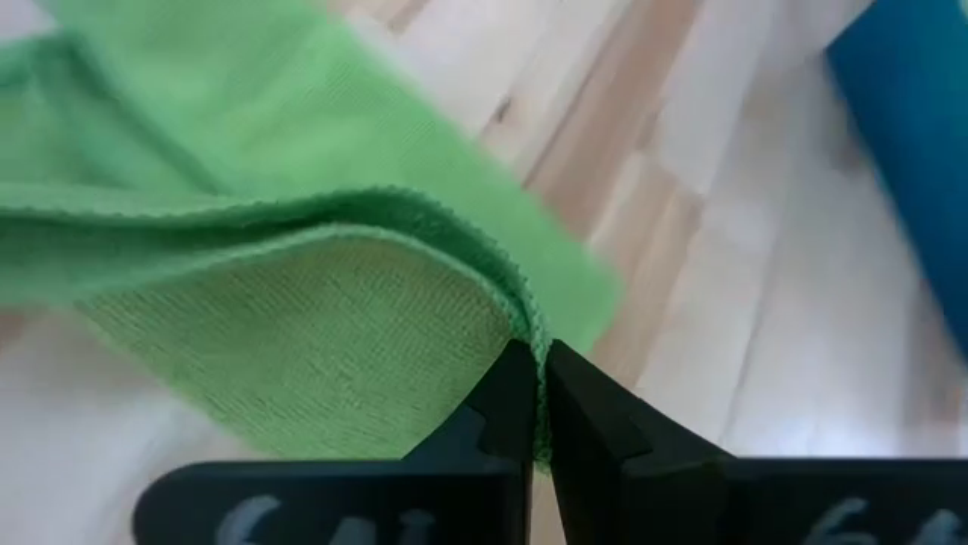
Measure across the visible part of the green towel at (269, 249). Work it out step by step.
Real size ≈ 13.5 cm
Opposite edges: (187, 397), (374, 61)
Size in pixels = √((374 - 187)² + (397 - 61)²) = 385 px
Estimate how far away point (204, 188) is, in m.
0.15
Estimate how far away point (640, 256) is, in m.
0.21
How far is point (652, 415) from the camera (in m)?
0.07
